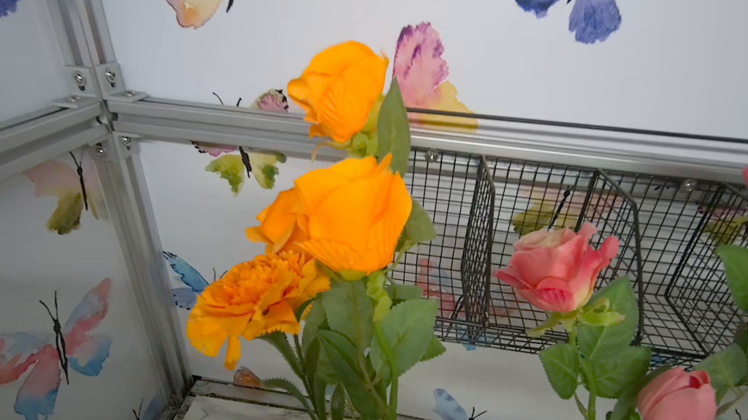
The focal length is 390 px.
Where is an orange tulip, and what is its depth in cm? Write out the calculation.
Pixel: (339, 87)
Edge pixels: (309, 122), (376, 55)
Size in the image = √((376 − 309)² + (122 − 55)²) = 95 px
Real size ≈ 6.1 cm
Distance from the camera = focal length × real size / size in the image = 390 × 6.1 / 95 = 25.0 cm
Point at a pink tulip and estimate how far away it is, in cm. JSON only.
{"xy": [677, 401], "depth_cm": 24.1}
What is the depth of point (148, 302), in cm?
51.8
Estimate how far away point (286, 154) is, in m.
0.419
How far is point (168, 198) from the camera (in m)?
0.471
